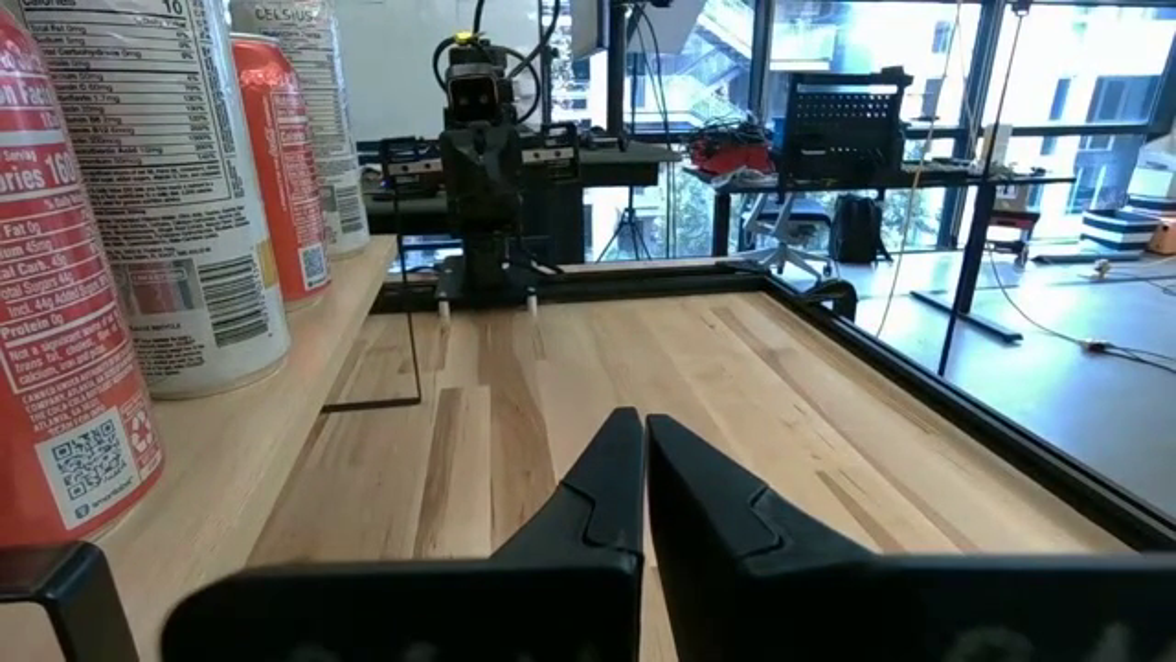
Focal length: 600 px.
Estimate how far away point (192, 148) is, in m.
0.18
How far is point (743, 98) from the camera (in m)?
3.60
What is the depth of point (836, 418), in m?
0.49
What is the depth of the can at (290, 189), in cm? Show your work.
Physical size ≈ 12.1 cm
Edge pixels: (260, 35), (313, 302)
Size in pixels = √((313 - 260)² + (302 - 35)²) = 272 px
Depth = focal length · physical size / size in pixels = 600 · 12.1 / 272 = 26.7 cm
